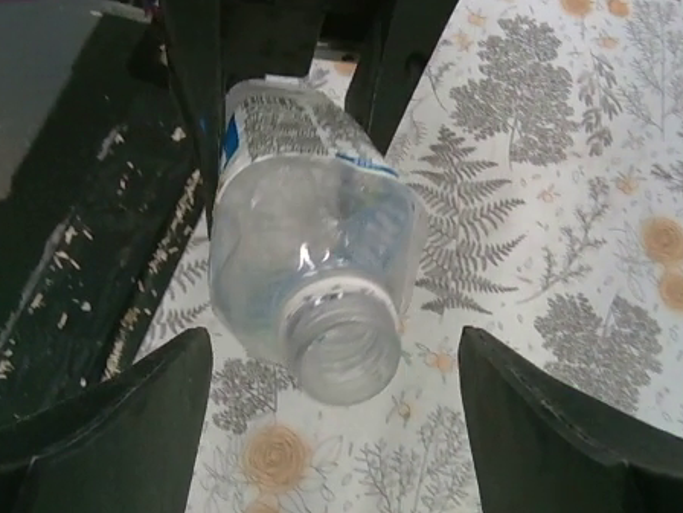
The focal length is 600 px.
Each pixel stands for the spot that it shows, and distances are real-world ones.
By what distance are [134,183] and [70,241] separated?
0.063m

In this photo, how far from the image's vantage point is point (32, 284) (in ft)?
1.349

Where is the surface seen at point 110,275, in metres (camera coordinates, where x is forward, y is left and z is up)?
(0.421, 0.163, -0.013)

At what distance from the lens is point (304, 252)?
6.14 inches

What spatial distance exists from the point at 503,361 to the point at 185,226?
14.22 inches

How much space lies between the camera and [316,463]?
0.373m

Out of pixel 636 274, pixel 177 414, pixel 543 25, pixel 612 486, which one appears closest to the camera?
pixel 612 486

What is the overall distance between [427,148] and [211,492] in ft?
0.960

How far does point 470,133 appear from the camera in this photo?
1.575 feet

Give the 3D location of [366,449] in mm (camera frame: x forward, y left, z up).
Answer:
(378, -16, -122)

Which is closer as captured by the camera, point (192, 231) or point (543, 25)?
point (192, 231)

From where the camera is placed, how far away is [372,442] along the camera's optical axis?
1.248ft

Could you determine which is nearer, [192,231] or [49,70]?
[192,231]

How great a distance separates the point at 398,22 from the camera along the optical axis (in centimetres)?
20.2

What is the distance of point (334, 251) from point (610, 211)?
14.48 inches

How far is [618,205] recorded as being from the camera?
0.460 m

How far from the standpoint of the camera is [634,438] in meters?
0.080

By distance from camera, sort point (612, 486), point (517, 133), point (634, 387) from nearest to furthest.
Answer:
point (612, 486)
point (634, 387)
point (517, 133)

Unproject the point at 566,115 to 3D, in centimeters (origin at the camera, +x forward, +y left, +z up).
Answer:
(49.2, -18.5, 11.6)

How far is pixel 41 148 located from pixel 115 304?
5.54 inches

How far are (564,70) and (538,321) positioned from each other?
0.229 meters

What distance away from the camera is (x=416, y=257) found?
0.605 feet

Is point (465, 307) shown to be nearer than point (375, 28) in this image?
No
